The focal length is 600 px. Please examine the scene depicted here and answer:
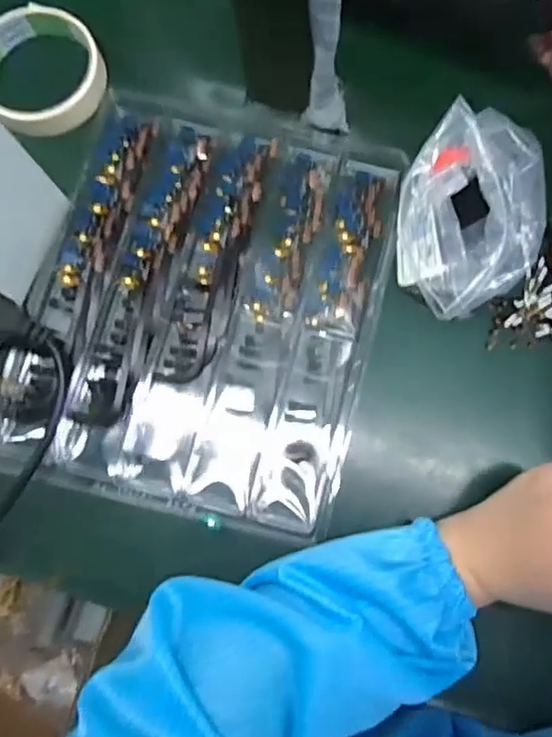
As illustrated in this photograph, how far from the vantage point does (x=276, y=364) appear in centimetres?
39.6

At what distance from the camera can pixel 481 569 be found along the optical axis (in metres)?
0.310

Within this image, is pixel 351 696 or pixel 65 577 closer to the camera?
pixel 351 696

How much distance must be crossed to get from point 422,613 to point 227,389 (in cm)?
18.1

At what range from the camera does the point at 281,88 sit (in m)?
0.397

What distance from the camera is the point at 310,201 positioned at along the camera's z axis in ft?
1.367

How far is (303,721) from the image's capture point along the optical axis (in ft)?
1.024

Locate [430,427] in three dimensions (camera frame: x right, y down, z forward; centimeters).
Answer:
(10.1, 3.9, 38.2)

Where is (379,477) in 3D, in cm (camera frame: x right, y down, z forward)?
(6.7, 6.9, 37.6)

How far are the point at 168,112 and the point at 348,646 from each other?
367mm

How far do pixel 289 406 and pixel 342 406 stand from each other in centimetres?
3.4

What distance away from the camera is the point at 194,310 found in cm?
40.2

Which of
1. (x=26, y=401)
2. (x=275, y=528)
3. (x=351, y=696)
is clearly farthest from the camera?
(x=26, y=401)

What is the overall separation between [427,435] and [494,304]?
102mm

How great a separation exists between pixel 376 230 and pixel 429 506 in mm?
189

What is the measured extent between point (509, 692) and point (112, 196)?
41.7 centimetres

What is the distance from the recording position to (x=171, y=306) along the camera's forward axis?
0.401 metres

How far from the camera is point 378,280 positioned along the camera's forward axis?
1.320 ft

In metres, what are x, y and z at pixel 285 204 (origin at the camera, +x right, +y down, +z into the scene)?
(0.008, -0.114, 0.416)

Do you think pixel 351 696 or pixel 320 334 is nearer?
pixel 351 696

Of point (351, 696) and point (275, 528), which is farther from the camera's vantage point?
point (275, 528)

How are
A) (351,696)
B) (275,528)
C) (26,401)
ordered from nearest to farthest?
(351,696) < (275,528) < (26,401)

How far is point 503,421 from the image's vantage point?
1.243ft
